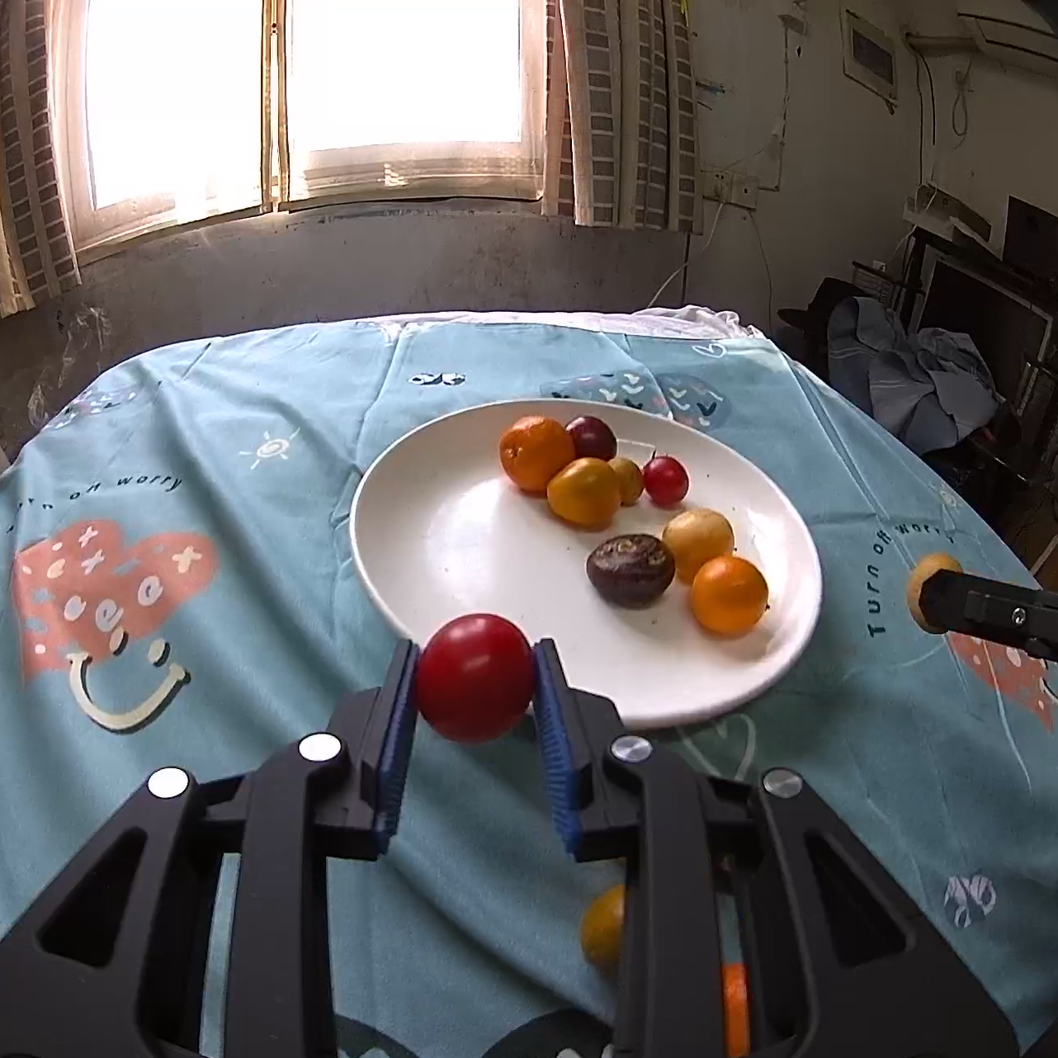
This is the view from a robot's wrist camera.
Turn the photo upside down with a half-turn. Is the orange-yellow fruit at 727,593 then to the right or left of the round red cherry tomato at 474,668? left
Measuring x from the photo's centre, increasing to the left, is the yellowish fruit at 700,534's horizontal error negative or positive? negative
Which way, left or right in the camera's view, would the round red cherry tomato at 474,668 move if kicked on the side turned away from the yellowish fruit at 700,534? right
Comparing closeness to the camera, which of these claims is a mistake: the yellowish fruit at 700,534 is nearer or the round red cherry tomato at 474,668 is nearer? the yellowish fruit is nearer
